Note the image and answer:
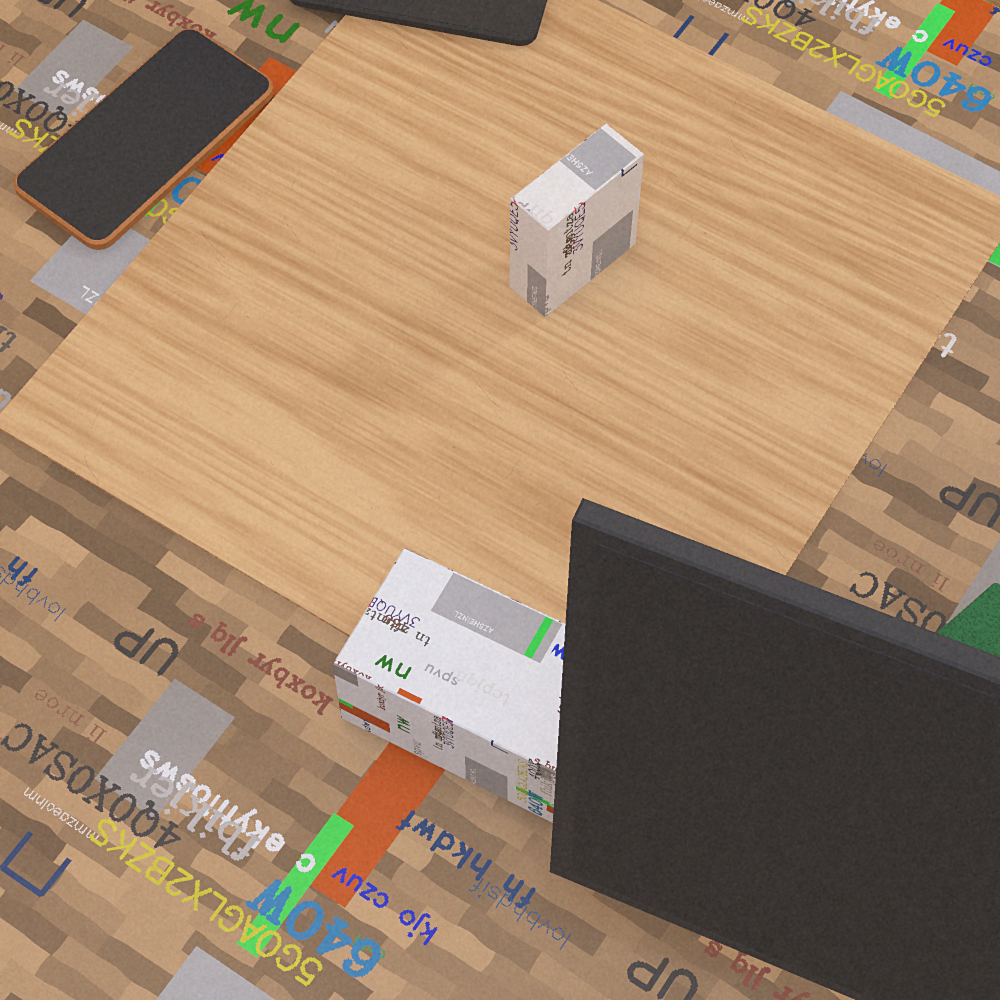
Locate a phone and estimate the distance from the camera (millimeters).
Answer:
(143,138), 1247 millimeters

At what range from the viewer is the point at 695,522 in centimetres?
113.8

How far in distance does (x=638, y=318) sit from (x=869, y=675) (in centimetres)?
57.8

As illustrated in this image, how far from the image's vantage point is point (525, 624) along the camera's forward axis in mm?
1037

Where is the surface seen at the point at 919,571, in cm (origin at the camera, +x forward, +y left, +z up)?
(112.7, -21.4, -3.6)

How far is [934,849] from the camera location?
725mm

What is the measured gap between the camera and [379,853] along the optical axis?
1055 mm

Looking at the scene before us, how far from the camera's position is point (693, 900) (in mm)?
865

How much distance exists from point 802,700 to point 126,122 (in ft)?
2.33

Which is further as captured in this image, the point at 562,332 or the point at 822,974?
the point at 562,332

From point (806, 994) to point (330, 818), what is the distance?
0.786 ft

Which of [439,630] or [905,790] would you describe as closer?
[905,790]

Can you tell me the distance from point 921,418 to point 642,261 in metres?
0.17

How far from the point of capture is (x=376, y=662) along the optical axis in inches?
40.47

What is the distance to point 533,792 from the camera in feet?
3.40

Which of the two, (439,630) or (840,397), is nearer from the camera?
(439,630)

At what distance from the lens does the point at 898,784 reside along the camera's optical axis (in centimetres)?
69.5

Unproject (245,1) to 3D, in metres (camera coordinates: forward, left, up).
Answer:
(1.305, 0.150, 0.295)
